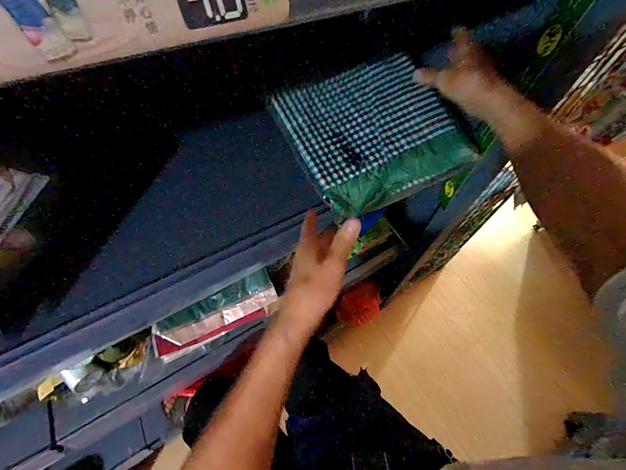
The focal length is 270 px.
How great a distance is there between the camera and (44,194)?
34.0 centimetres

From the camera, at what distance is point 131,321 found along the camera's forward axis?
0.473 meters

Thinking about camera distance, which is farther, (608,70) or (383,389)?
(383,389)

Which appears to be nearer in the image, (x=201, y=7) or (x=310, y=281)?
(x=201, y=7)

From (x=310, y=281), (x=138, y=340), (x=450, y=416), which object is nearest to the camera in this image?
(x=310, y=281)

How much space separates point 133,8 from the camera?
0.132 meters

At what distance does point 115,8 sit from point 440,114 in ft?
1.357

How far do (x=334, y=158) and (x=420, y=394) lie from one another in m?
1.176

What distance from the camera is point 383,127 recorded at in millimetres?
423

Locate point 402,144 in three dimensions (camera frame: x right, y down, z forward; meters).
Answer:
(0.138, -0.138, 0.414)

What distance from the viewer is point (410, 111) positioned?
1.398 ft

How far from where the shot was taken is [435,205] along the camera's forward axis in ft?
2.675

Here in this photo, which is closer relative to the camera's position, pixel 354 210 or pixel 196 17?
pixel 196 17

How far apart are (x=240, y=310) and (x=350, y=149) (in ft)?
1.303

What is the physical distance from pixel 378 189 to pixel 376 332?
3.374 ft

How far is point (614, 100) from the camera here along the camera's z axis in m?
0.508

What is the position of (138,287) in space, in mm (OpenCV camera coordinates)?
(-304, 92, 477)

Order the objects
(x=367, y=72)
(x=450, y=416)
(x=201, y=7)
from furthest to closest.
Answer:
(x=450, y=416) → (x=367, y=72) → (x=201, y=7)

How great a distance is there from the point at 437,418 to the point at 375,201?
1.159 metres

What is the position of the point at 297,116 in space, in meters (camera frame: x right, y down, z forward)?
(-0.023, -0.189, 0.435)

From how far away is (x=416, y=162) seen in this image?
409 mm

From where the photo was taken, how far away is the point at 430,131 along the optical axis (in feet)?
1.360

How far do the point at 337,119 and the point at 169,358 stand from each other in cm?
55.8
